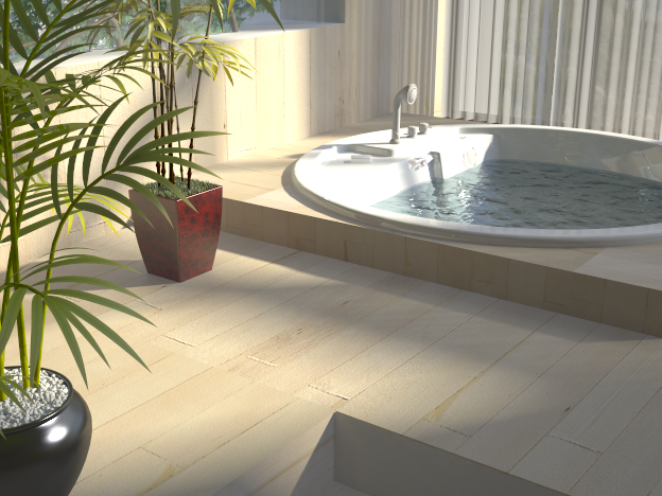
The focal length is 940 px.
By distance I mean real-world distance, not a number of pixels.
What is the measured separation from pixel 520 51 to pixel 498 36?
14 centimetres

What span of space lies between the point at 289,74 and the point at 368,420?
2204 millimetres

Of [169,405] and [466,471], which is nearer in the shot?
[466,471]

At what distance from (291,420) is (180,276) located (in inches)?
34.7

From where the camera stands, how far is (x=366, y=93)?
4.42 metres

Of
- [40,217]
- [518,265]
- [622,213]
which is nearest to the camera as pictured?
[518,265]

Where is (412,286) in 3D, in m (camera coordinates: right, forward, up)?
(0.23, 2.76, -0.11)

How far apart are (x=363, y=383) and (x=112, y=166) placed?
1.45 meters

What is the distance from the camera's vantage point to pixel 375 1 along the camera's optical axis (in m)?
4.33

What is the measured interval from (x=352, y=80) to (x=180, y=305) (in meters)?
2.01

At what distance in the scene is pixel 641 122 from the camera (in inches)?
175

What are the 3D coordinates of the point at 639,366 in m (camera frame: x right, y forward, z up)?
(0.73, 2.28, -0.28)

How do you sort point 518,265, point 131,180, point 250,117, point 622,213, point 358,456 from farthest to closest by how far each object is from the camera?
1. point 250,117
2. point 622,213
3. point 518,265
4. point 358,456
5. point 131,180

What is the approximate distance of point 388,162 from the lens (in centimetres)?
366

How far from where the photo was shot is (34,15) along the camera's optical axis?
9.43 ft

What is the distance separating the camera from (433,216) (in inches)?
132

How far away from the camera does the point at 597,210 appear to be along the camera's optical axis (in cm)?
343

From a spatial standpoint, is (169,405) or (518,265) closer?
(169,405)

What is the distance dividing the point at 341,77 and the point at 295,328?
2.02m

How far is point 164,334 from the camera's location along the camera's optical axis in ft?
7.95

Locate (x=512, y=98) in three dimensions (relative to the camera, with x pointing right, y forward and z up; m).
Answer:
(0.91, 4.78, 0.75)

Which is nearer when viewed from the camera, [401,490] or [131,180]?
[131,180]

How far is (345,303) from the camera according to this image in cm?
263
